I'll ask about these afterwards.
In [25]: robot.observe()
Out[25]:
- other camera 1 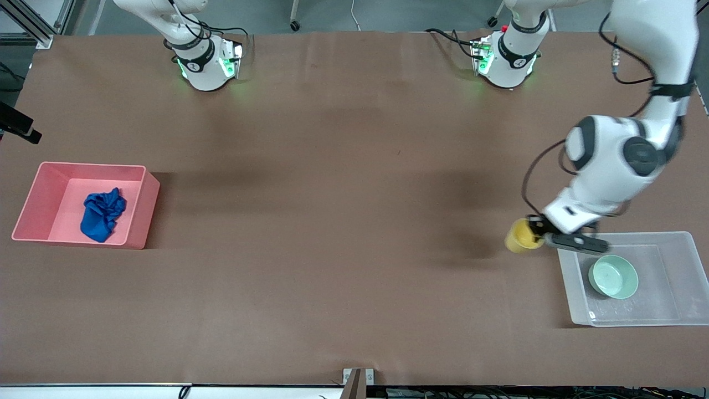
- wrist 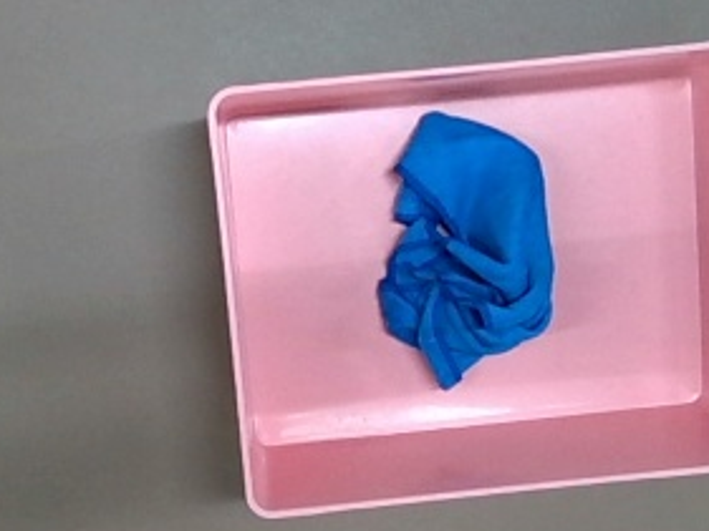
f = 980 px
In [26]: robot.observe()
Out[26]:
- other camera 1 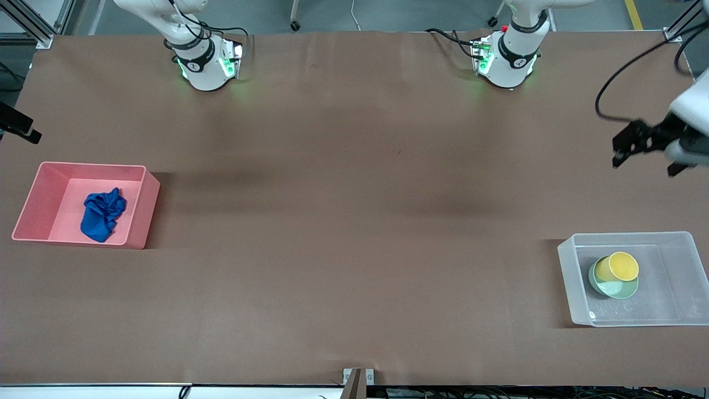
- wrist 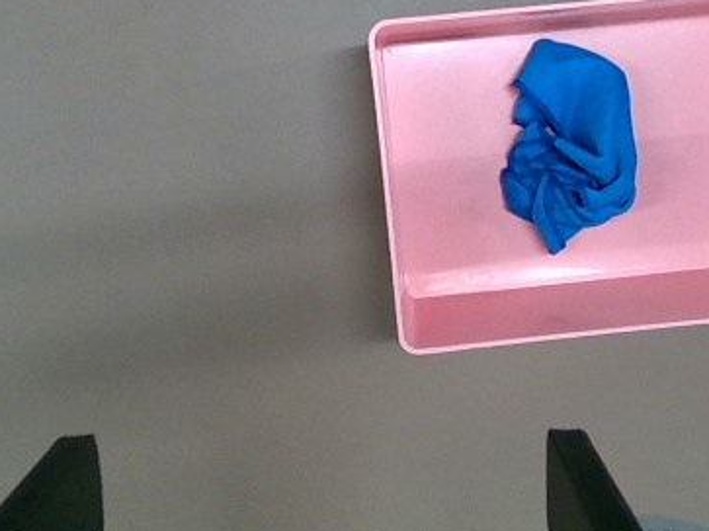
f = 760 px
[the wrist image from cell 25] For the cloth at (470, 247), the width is 9.4 cm.
